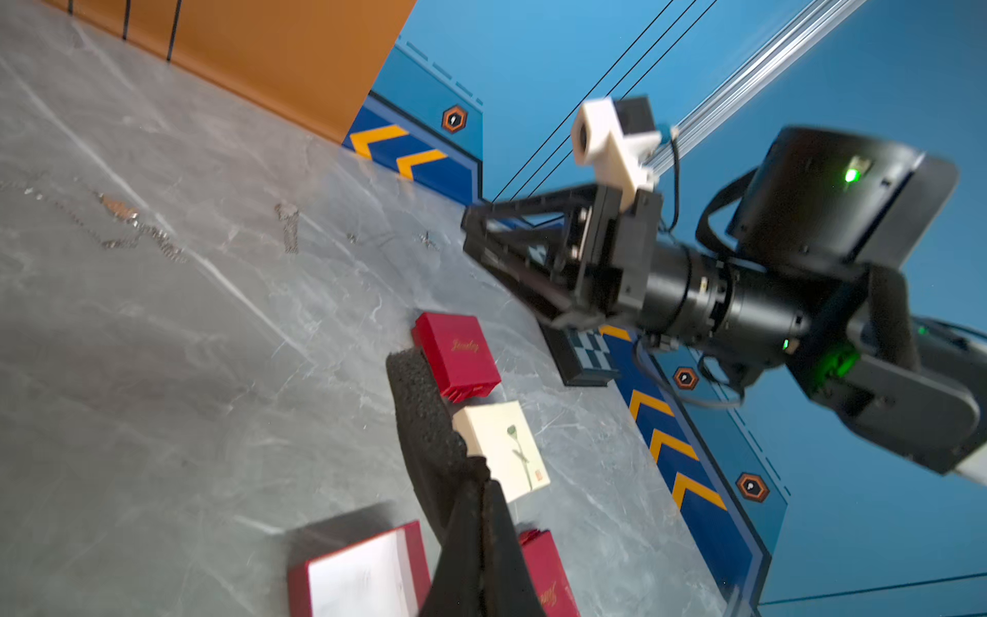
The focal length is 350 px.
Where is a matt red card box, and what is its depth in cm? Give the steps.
Pixel: (450, 339)
Endpoints: (439, 314), (472, 396)
Span in pixels = sqrt((472 - 439)^2 + (396 - 314)^2) = 88 px
Actual span: about 9.3 cm
Distance from the camera = focal length * actual span / span in pixels = 350 * 9.3 / 88 = 37.0 cm
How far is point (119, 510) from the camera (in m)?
0.184
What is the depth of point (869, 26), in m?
0.573
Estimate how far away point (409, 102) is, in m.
0.524
